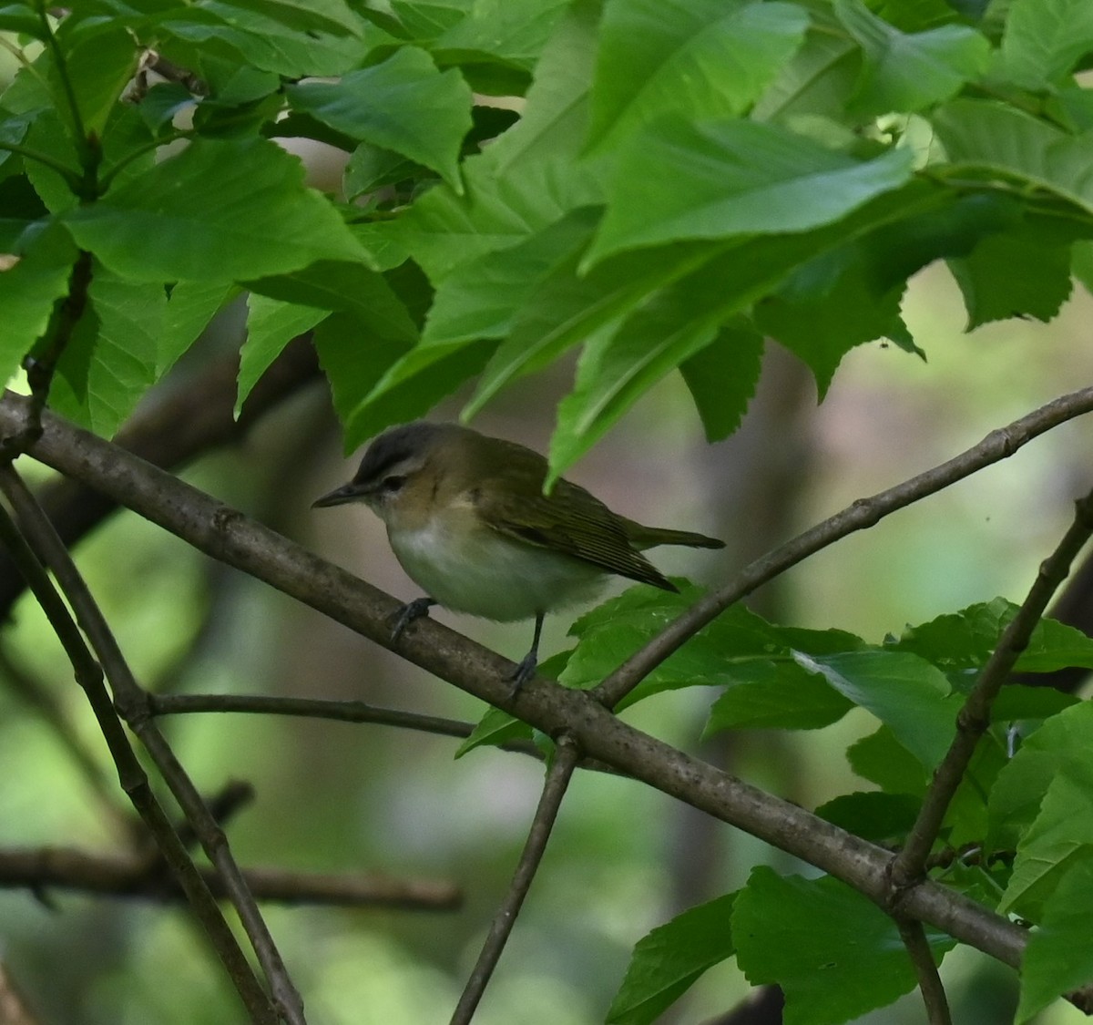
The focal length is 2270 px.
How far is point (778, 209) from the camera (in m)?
0.36
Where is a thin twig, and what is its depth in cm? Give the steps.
Location: (338, 717)
Edges: (151, 694), (617, 769)
Size in pixels = √((617 − 151)² + (769 − 694)²) = 472 px
Actual size ≈ 11.3 cm
Distance = focal length × actual size / size in pixels = 2270 × 11.3 / 472 = 54.3 cm
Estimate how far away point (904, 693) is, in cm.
48.3
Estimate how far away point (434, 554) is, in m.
0.76
